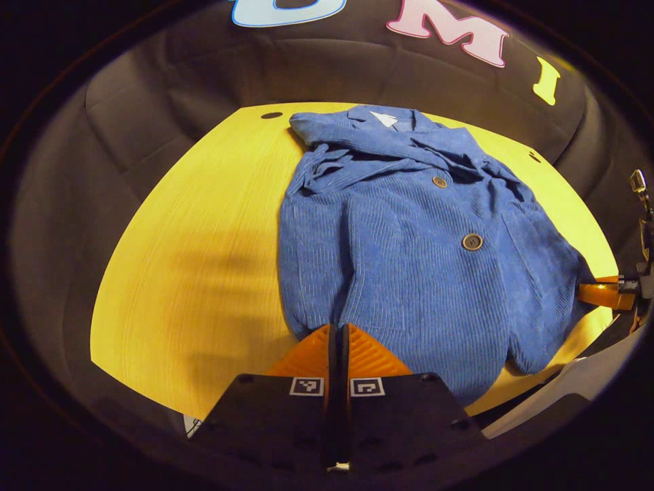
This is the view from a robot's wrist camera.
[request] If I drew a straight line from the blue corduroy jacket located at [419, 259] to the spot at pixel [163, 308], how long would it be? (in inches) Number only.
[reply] 9.7
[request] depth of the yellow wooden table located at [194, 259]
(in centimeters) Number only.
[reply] 19.1
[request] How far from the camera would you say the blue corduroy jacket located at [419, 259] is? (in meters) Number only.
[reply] 0.178
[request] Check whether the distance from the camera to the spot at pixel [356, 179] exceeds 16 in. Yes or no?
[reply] no
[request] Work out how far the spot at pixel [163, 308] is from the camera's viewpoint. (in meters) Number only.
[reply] 0.157
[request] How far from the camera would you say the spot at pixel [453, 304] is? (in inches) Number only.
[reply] 5.8
